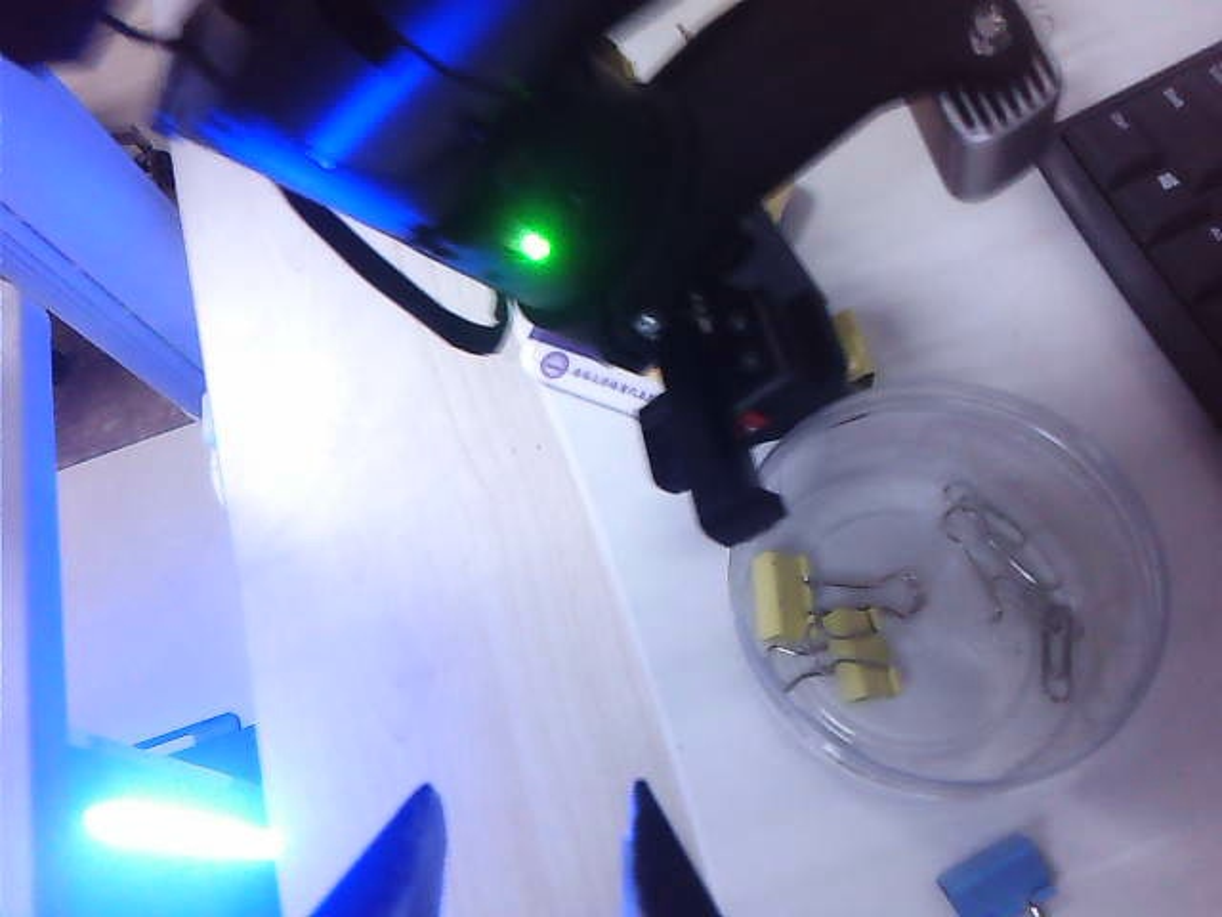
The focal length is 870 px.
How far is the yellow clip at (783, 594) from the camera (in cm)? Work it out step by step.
Actual span ≈ 2.6 cm
Edges: (783, 554), (783, 642)
Span in the image = 642 − 554 = 88 px
Distance = focal length × actual span / span in the image = 870 × 2.6 / 88 = 25.7 cm
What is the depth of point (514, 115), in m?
0.165
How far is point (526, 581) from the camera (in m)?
0.348
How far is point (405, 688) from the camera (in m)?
0.339
